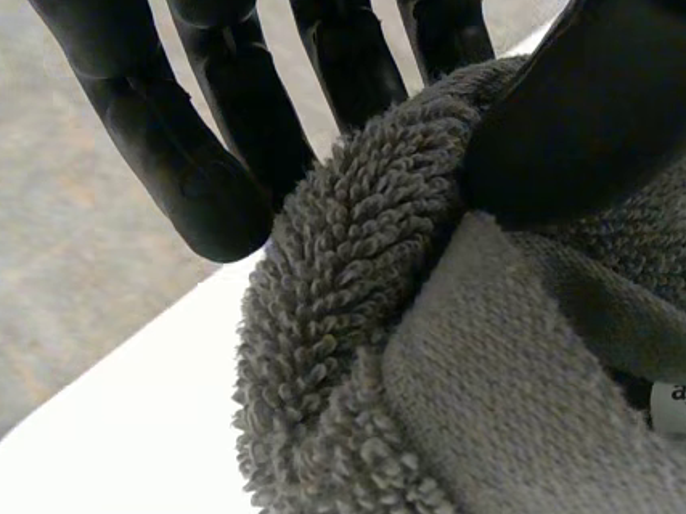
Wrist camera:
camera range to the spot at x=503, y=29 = 73.3 cm
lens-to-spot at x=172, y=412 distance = 47.5 cm
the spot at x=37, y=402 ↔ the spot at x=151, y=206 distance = 24.0 cm
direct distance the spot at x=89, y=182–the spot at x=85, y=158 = 2.4 cm
